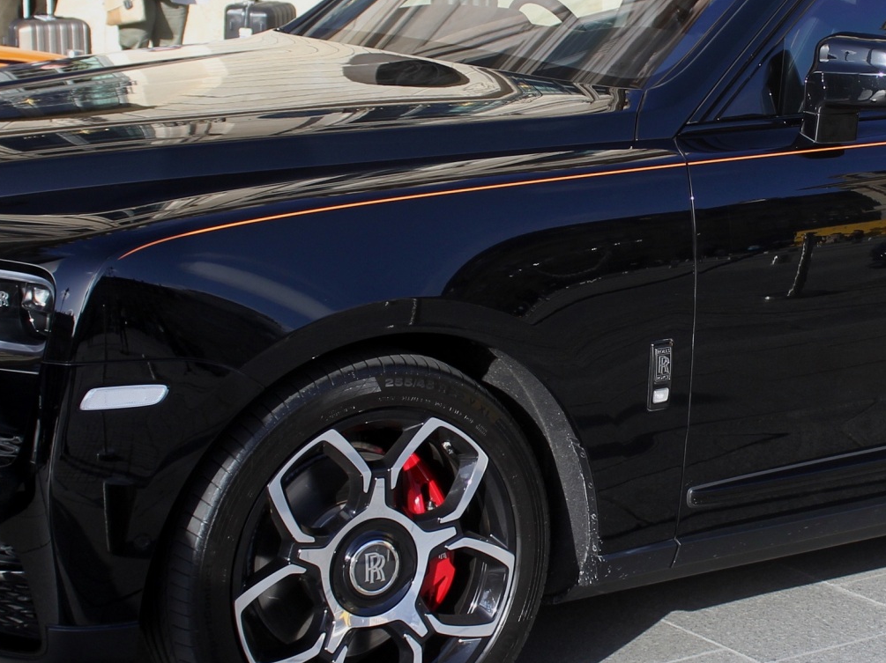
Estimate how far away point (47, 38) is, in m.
8.570
